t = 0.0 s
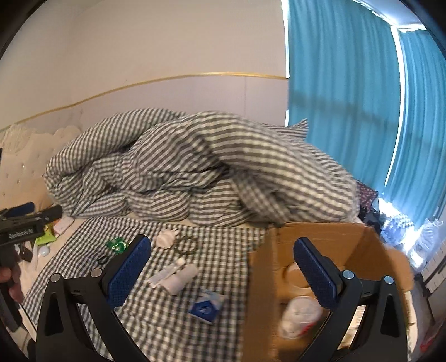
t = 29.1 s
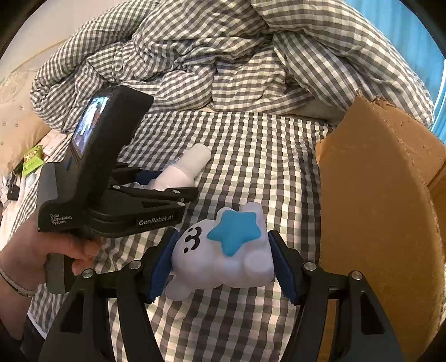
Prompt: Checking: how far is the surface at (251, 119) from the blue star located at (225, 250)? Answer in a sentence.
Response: The distance from the surface at (251, 119) to the blue star located at (225, 250) is 306 mm.

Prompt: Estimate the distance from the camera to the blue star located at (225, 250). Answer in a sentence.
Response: The scene depth at the blue star located at (225, 250) is 76 mm.

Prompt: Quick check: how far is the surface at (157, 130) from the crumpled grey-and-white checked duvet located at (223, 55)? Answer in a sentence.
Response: Taking depth into account, the surface at (157, 130) and the crumpled grey-and-white checked duvet located at (223, 55) are 214 mm apart.

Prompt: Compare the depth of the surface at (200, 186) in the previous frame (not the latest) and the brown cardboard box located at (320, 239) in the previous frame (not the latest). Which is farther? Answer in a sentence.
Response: Of the surface at (200, 186) in the previous frame (not the latest) and the brown cardboard box located at (320, 239) in the previous frame (not the latest), the one sitting further away is the surface at (200, 186) in the previous frame (not the latest).

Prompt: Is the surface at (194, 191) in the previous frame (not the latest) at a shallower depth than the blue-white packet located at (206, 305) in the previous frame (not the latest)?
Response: no

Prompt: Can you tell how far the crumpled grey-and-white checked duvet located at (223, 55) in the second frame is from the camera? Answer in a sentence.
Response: The camera sees the crumpled grey-and-white checked duvet located at (223, 55) in the second frame at a depth of 279 mm.

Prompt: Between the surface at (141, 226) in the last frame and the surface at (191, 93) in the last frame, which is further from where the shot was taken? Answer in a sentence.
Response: From the camera's viewpoint, the farther of the surface at (191, 93) in the last frame and the surface at (141, 226) in the last frame is the surface at (191, 93) in the last frame.

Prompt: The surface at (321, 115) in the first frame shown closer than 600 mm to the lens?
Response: no

